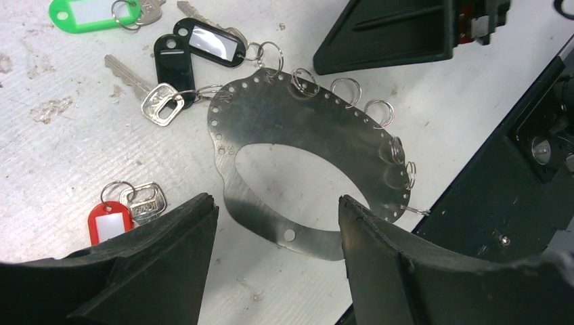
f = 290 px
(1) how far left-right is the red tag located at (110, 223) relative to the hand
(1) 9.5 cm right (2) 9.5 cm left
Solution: 2
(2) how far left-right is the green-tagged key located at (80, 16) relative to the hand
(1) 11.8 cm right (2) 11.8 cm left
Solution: 2
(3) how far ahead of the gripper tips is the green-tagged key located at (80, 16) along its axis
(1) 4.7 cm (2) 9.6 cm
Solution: 2
